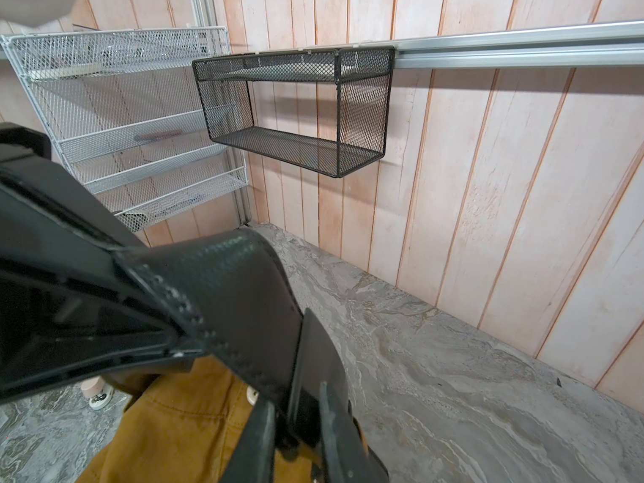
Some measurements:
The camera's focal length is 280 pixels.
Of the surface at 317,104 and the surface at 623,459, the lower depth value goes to the surface at 623,459.
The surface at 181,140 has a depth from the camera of sixty-one centimetres.
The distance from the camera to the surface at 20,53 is thirty-seven centimetres.
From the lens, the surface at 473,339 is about forty-seven centimetres away.
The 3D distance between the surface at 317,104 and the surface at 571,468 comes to fifty-nine centimetres.
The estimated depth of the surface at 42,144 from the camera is eleven centimetres.
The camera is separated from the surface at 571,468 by thirty-three centimetres.
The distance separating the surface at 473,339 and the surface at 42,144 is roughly fifty-four centimetres.
